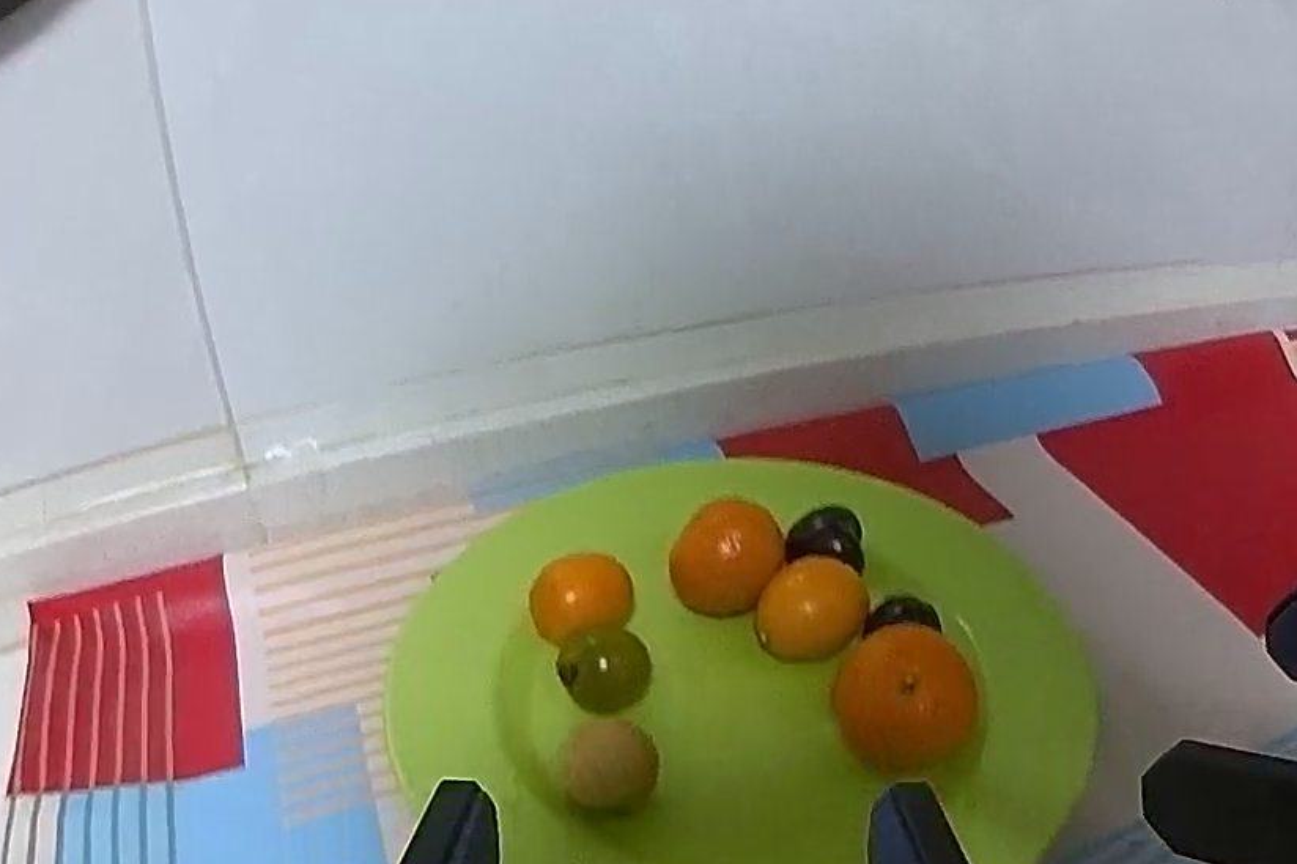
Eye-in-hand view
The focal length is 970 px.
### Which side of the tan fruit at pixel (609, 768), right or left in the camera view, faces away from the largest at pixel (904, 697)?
left

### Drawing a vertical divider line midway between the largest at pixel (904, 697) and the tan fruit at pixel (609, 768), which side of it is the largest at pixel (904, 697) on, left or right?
right

